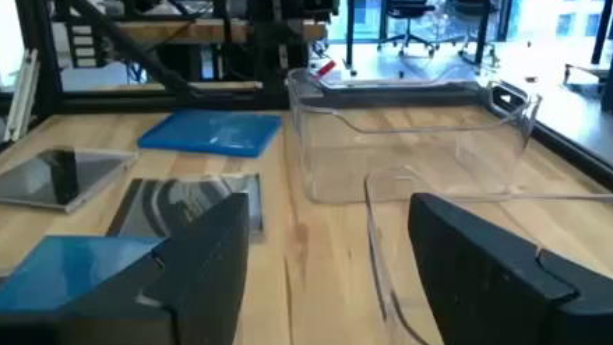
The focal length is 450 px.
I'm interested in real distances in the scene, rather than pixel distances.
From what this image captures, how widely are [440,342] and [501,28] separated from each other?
436.0 centimetres

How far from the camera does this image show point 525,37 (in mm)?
4073

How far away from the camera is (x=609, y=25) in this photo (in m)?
3.62

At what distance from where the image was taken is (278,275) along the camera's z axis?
0.37 metres

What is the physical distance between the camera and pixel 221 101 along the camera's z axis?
29.05 inches

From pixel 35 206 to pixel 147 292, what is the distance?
0.47 metres

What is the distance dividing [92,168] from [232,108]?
10.53 inches

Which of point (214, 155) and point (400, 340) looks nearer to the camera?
point (400, 340)

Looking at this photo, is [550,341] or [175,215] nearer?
[550,341]

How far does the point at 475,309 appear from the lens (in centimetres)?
7.8

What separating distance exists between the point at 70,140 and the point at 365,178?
1.389 ft

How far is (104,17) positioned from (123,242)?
0.44 meters

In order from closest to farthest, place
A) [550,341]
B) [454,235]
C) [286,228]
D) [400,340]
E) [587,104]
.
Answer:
[550,341] < [454,235] < [400,340] < [286,228] < [587,104]

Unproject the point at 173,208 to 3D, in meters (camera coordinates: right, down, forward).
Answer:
(-0.135, 0.036, 0.458)

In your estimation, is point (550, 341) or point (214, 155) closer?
point (550, 341)

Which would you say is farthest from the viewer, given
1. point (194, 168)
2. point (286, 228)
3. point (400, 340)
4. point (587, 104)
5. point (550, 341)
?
point (587, 104)

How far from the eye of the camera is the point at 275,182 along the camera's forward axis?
51.9 centimetres

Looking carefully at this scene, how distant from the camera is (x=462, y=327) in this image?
8.3 centimetres

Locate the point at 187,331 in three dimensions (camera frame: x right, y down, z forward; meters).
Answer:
(-0.017, 0.022, 0.064)

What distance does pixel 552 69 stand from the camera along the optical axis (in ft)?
12.11

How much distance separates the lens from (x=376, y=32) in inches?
151.71

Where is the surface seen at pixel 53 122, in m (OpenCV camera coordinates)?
(-0.394, -0.078, 0.690)

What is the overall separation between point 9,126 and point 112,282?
0.70m
